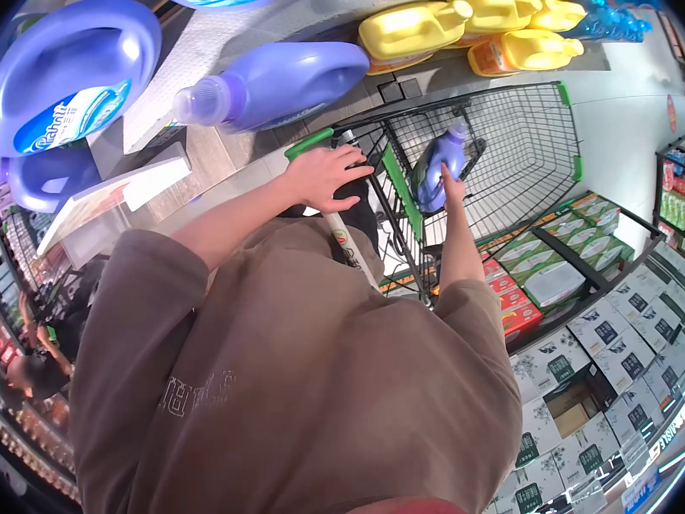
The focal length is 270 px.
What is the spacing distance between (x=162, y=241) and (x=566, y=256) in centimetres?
155.7

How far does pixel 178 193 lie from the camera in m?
0.502

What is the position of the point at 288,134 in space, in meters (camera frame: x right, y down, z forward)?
(-0.105, -0.238, 0.467)

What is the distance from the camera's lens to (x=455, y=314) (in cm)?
33.0

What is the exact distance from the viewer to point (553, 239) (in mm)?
1145

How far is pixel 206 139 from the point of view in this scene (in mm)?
458

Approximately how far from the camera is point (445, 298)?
0.369 m

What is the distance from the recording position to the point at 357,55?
249mm

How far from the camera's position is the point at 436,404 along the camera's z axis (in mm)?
196

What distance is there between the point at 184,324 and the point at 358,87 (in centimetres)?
47.0

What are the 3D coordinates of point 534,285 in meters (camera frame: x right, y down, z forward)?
(0.894, 0.135, 0.988)

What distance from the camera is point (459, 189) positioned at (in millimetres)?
602

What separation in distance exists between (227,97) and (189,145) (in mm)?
340

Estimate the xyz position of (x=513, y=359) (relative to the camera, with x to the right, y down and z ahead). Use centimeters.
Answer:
(63.7, 38.4, 78.0)

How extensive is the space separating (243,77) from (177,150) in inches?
13.48

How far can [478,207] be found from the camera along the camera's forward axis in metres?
0.839
